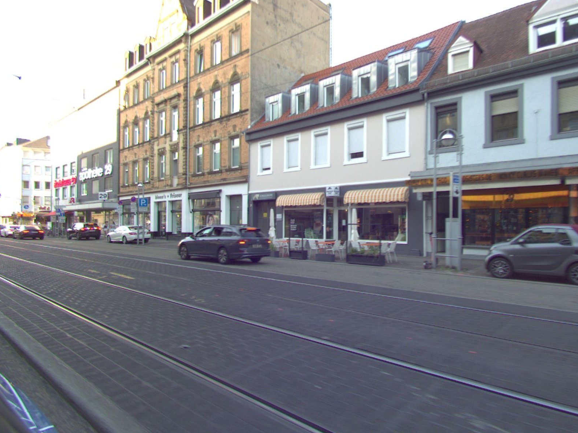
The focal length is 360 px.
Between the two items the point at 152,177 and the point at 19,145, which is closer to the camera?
the point at 152,177

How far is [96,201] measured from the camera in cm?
4358

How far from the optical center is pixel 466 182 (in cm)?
1319

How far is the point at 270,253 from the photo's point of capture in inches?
515

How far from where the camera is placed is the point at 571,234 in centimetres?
918

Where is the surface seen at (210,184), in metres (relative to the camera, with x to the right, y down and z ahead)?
(-5.87, -2.33, 27.55)

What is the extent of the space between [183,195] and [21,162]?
6558 centimetres

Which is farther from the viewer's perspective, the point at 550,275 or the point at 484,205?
the point at 484,205

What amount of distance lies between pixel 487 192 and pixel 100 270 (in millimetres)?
14178

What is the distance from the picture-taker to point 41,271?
11.2m

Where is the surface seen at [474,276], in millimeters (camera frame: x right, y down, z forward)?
(5620, 1758, 10759)

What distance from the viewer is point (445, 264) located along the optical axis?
13.2 m

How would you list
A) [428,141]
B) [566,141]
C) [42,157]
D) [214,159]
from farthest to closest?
1. [42,157]
2. [214,159]
3. [428,141]
4. [566,141]

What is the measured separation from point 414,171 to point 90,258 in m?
14.6

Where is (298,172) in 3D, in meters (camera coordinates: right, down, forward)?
(0.58, -2.56, 21.48)

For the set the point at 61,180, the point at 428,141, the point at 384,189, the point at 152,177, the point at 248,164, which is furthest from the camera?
the point at 61,180

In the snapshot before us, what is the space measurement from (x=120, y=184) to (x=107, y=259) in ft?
87.8

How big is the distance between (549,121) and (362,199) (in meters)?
8.08

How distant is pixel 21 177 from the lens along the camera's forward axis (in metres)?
76.1

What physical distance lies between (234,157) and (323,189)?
870 cm

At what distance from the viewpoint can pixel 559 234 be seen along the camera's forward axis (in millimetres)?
9209

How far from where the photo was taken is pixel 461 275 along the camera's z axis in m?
10.9

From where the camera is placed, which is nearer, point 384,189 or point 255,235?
point 255,235
